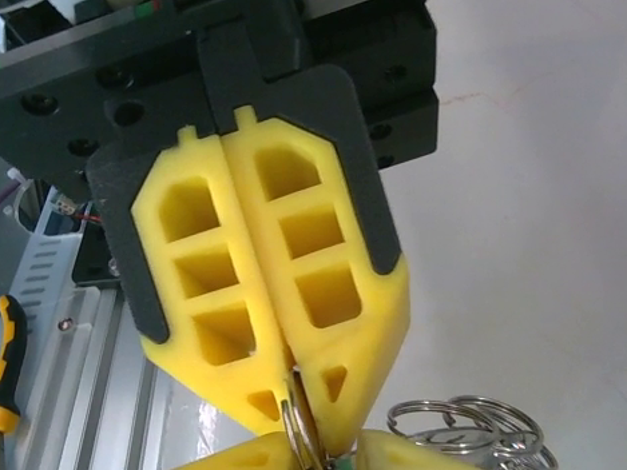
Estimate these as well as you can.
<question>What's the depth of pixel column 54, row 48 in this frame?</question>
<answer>Its depth is about 108 mm.</answer>
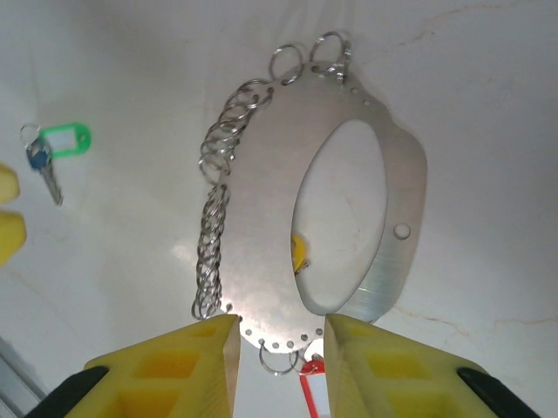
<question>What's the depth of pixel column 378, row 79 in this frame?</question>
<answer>Its depth is about 191 mm.</answer>
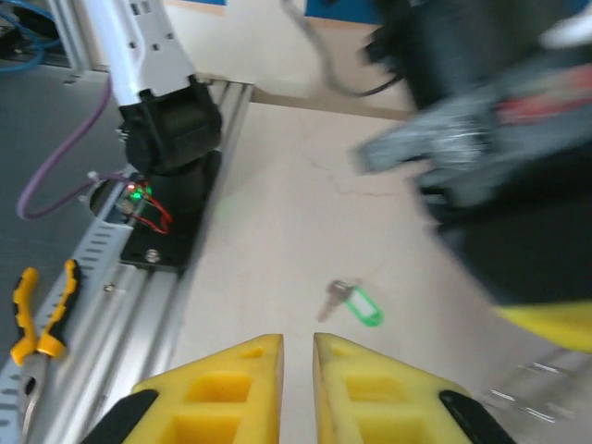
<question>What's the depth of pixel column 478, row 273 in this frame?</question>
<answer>Its depth is about 126 mm.</answer>
